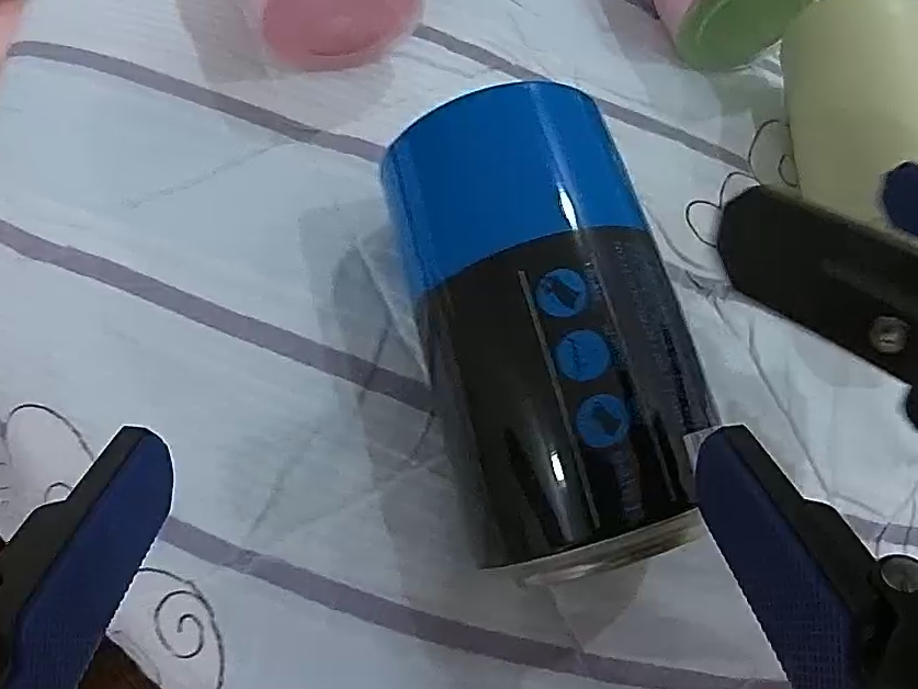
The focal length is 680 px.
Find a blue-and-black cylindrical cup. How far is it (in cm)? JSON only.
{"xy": [544, 334], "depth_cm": 13.3}
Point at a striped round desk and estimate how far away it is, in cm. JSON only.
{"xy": [182, 224], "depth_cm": 19.3}
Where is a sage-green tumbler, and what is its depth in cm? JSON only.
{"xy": [873, 103], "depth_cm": 19.5}
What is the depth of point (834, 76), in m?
0.21
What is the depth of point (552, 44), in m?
0.25
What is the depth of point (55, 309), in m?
0.18
